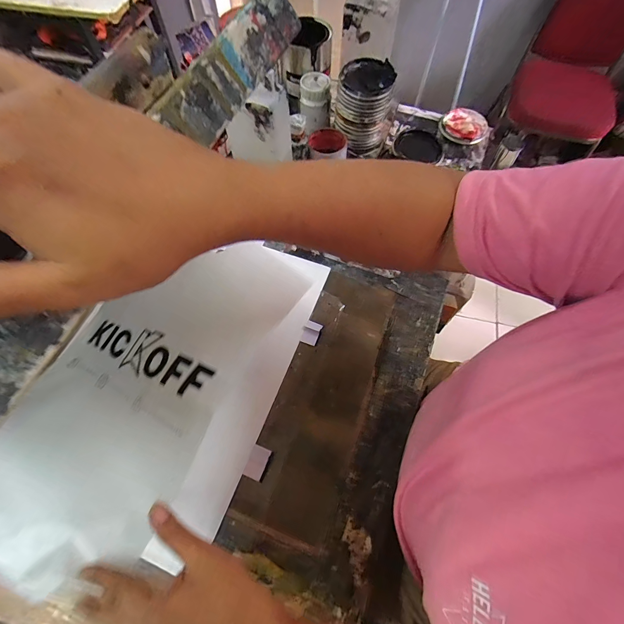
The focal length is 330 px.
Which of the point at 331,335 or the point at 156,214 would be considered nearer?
the point at 156,214

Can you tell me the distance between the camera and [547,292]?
267mm

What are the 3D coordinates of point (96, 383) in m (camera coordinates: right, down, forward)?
(-0.310, 0.103, 0.472)

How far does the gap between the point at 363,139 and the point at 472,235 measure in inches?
20.02

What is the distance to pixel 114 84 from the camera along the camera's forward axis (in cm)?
18.6

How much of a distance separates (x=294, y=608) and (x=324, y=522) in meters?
0.096

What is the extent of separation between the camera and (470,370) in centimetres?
34.6

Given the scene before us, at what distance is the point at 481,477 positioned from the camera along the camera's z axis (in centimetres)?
27.3

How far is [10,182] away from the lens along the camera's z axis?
125mm

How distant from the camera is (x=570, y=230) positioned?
0.747 ft

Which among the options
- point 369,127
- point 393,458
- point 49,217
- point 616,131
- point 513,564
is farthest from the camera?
point 616,131

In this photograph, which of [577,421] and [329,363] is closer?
[577,421]

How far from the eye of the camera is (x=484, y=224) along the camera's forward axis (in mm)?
264

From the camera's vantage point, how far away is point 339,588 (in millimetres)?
408

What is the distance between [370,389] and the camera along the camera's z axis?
0.518 metres

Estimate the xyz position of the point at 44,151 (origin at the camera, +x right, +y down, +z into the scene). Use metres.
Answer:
(-0.108, -0.065, 0.133)

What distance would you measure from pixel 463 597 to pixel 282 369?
345mm

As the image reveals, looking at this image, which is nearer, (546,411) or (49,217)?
(49,217)

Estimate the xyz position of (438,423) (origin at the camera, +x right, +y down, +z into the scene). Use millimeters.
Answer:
(140, 124, 363)

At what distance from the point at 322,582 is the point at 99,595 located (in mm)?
251

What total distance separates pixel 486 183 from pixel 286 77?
0.608 meters

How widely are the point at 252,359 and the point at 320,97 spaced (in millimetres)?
539

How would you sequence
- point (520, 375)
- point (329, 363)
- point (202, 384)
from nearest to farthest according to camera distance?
point (520, 375) < point (202, 384) < point (329, 363)
